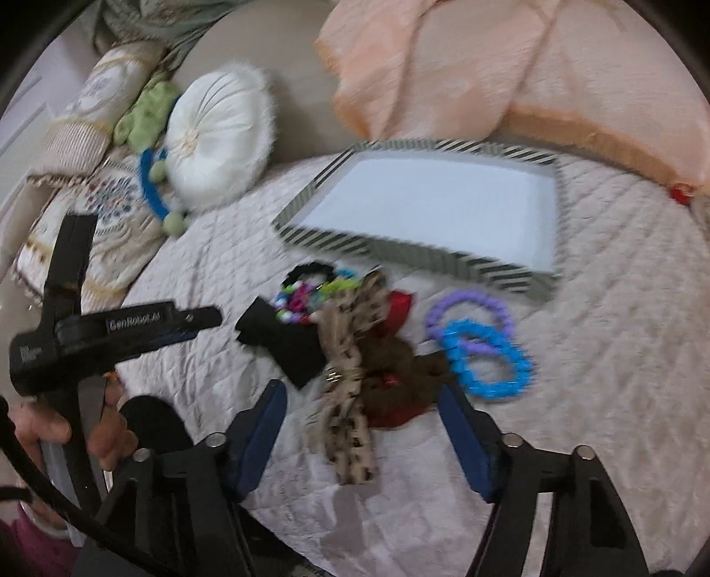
Is pixel <181, 390> nearer than 400 mm to the camera or not?
A) Yes
B) No
=> A) Yes
From the camera's point of view, is pixel <293, 88> or pixel <155, 365> farther away?
A) pixel <293, 88>
B) pixel <155, 365>
=> A) pixel <293, 88>
Need the camera-distance difference: pixel <152, 279> minus pixel <429, 318>.
A) 282 mm
B) 420 mm
=> A) 282 mm
From the viewpoint of this shot, is pixel <548, 303> under 100 mm away?
A) No
B) Yes
=> A) No
